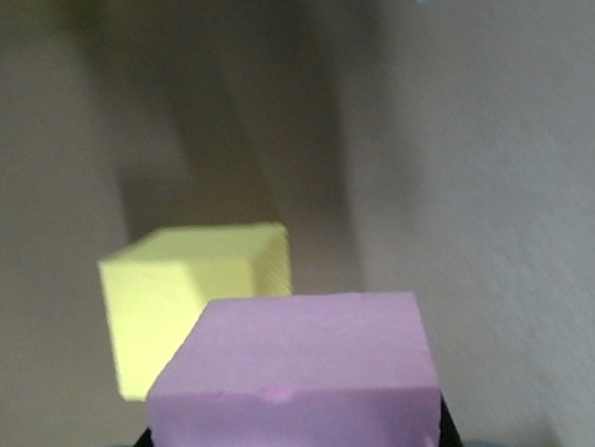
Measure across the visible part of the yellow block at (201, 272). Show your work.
True span ≈ 8.5 cm
Endpoints: (112, 337), (270, 223)
Span in pixels = √((270 − 112)² + (337 − 223)²) = 195 px
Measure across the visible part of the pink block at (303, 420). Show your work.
True span ≈ 6.0 cm
Endpoints: (150, 420), (438, 420)
Span in pixels = 438 − 150 = 288 px
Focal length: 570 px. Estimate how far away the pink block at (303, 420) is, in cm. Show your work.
Distance from the camera = focal length × true span / span in pixels = 570 × 6.0 / 288 = 11.9 cm
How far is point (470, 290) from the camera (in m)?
0.270
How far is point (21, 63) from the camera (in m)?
0.277
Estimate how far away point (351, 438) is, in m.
0.118
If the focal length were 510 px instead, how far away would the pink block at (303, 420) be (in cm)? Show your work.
Distance from the camera = focal length × true span / span in pixels = 510 × 6.0 / 288 = 10.6 cm
